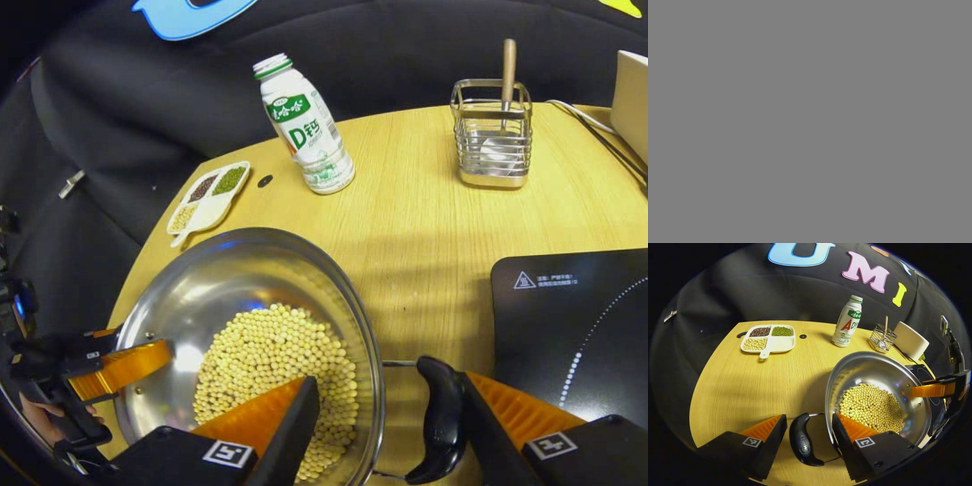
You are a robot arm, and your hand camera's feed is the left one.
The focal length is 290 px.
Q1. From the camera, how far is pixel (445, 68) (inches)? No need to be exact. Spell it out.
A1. Seventeen inches

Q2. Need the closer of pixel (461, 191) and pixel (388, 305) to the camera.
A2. Pixel (388, 305)

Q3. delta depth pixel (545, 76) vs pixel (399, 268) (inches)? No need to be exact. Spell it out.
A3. Four inches

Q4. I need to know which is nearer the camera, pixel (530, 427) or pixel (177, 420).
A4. Pixel (530, 427)

